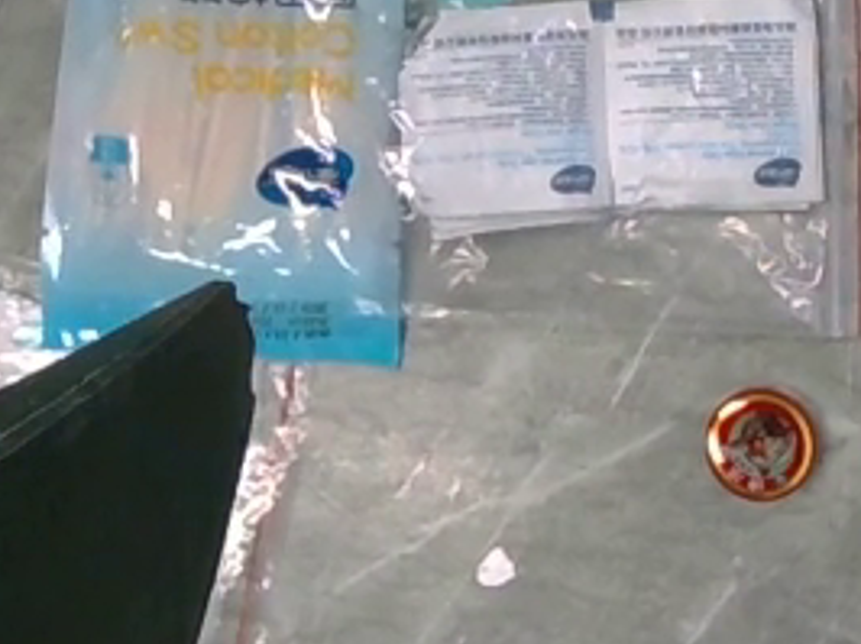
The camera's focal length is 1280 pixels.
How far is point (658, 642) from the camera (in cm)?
30.4
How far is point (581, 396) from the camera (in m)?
0.31
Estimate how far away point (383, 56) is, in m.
0.31
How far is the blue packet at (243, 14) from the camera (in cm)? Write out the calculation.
True span ≈ 8.4 cm
Edges: (68, 10), (402, 18)
Apparent span = √((402 - 68)² + (18 - 10)²) = 334 px
Distance from the camera = focal length × true span / apparent span = 1280 × 8.4 / 334 = 32.2 cm
